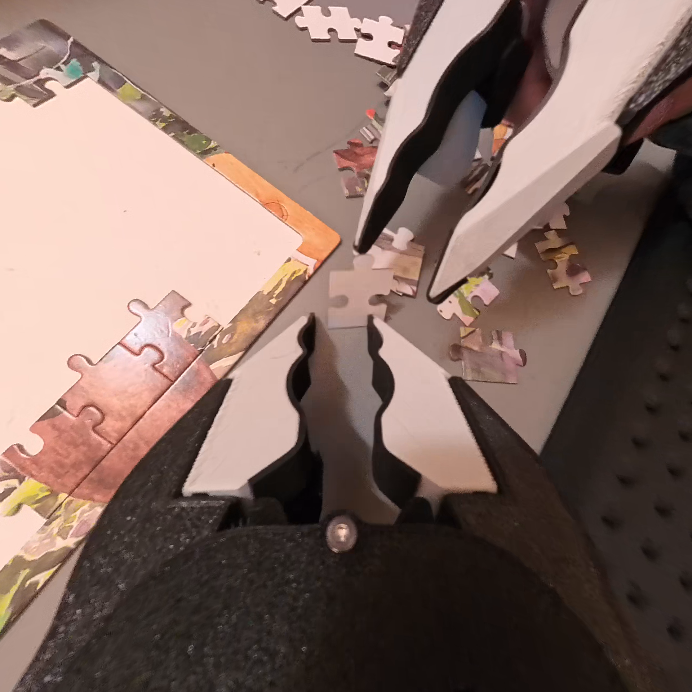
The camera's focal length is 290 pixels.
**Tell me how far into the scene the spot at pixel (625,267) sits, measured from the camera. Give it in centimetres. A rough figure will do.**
Roughly 20 cm.

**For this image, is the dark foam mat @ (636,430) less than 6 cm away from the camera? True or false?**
False

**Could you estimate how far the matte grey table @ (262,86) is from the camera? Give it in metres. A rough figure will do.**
It's 0.19 m away.

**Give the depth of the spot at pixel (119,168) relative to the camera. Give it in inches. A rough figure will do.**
Approximately 6 in.

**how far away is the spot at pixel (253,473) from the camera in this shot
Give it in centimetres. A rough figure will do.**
Close to 7 cm.

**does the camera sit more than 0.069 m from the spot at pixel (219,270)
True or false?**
True

